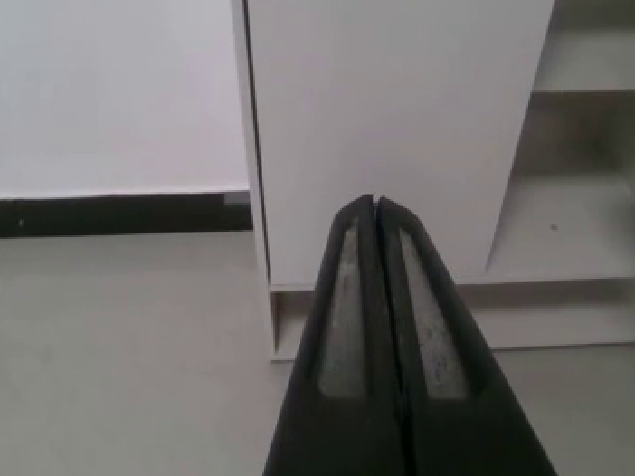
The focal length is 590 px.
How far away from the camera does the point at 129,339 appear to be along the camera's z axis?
651 mm

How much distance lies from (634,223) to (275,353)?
396 millimetres

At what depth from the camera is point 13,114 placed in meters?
0.656

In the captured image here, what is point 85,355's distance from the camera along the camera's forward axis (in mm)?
635

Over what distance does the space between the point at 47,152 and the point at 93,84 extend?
109mm

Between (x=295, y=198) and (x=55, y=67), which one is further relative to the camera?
(x=55, y=67)

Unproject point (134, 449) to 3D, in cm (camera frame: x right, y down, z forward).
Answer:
(-17.6, 20.3, 56.2)

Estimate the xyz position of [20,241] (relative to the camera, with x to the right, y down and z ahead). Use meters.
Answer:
(-0.380, 0.005, 0.750)

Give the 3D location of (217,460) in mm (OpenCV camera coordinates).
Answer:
(-96, 211, 556)

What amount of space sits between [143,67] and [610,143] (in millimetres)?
527

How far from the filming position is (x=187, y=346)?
647 millimetres

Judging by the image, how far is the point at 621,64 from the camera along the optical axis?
508mm

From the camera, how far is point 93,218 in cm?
74.0

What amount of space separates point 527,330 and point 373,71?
388mm

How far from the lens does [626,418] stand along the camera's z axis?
0.591m

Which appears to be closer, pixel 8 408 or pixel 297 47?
pixel 297 47

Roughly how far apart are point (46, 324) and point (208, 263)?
19.6cm

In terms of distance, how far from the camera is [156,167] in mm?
709

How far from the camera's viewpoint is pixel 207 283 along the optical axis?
0.709 meters

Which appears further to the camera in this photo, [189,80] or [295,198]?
[189,80]

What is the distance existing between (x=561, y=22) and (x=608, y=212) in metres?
0.200
